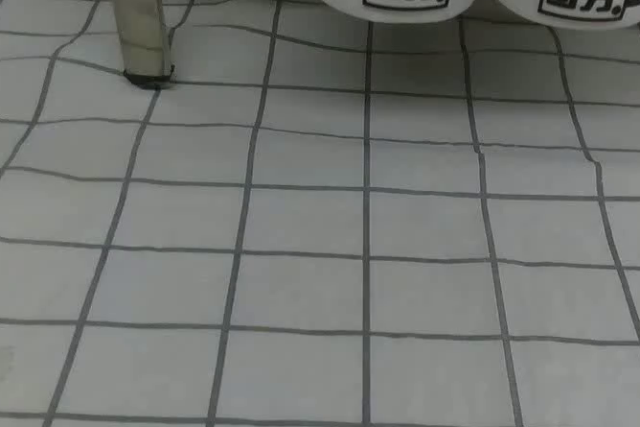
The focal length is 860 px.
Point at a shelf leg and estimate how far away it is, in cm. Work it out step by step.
Position in the image: (145, 36)
Edge pixels: (117, 32), (164, 23)
Apparent span = √((164 − 117)² + (32 − 23)²) = 48 px
Real span ≈ 2.2 cm
Depth = focal length × real span / apparent span = 860 × 2.2 / 48 = 39.4 cm
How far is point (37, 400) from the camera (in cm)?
28.8
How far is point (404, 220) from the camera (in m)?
0.364
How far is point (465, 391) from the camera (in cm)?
29.7
